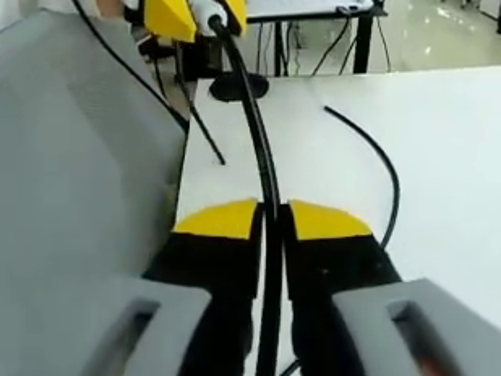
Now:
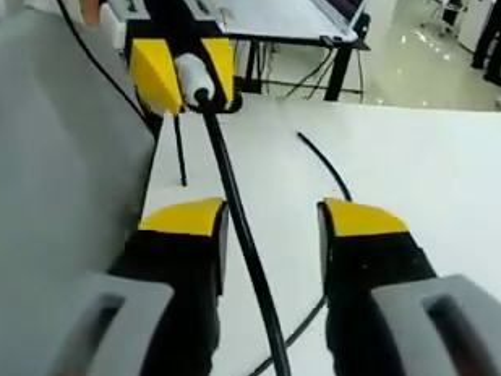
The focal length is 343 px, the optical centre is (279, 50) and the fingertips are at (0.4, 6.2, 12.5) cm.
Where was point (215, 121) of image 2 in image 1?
[234, 48]
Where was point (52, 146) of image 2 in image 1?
[79, 145]
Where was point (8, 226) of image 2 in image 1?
[36, 224]
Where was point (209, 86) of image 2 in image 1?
[222, 14]
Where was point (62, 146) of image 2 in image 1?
[90, 145]
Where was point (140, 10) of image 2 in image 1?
out of view
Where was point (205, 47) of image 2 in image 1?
out of view
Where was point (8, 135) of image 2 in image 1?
[33, 131]
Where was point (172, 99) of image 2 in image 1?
[187, 27]
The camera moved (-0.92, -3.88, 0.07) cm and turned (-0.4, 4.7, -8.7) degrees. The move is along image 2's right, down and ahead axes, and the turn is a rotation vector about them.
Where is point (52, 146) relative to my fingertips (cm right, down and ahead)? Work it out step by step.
In image 1: (79, 145)
Lens distortion: too large to triangulate
Depth by eye: about 26.5 cm
Right of the camera: about -21.6 cm
Down from the camera: about 9.1 cm
From the fingertips = (right, down, depth) - fingertips = (-21.6, 9.1, 26.5) - (0.4, 6.2, 12.5) = (-22.0, 2.9, 14.0) cm
Is that point where the fingertips would close? no
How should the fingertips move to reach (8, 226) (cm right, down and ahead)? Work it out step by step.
In image 1: (36, 224)
Lens distortion: too large to triangulate
Depth by eye: about 18.1 cm
Right of the camera: about -21.5 cm
Down from the camera: about 14.0 cm
From the fingertips = (right, down, depth) - fingertips = (-21.5, 14.0, 18.1) - (0.4, 6.2, 12.5) = (-21.9, 7.8, 5.6) cm
Is that point where the fingertips would close? no
